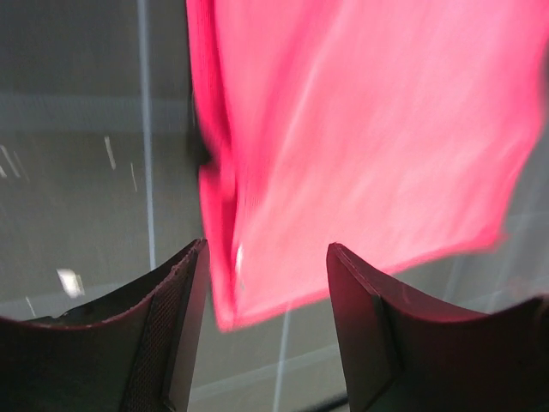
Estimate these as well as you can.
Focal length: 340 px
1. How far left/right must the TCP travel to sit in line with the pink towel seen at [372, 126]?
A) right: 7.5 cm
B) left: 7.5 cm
A
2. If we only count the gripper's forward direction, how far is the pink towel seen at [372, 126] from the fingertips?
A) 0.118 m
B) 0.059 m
A
